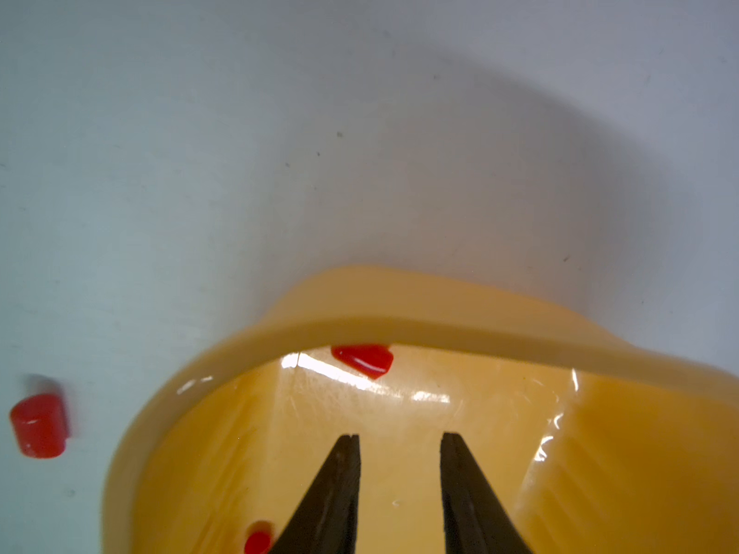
How far sideways must you move the gripper to be aligned with the shallow yellow-orange plastic tray at (633, 453)? -> It comes to 3.5 inches right.
What's the approach-axis offset to the shallow yellow-orange plastic tray at (633, 453) from the fingertips? -> The shallow yellow-orange plastic tray at (633, 453) is 0.5 inches ahead.
Work out whether, in its camera frame, the gripper shifts up or down to point straight at the shallow yellow-orange plastic tray at (633, 453). -> In the picture, down.
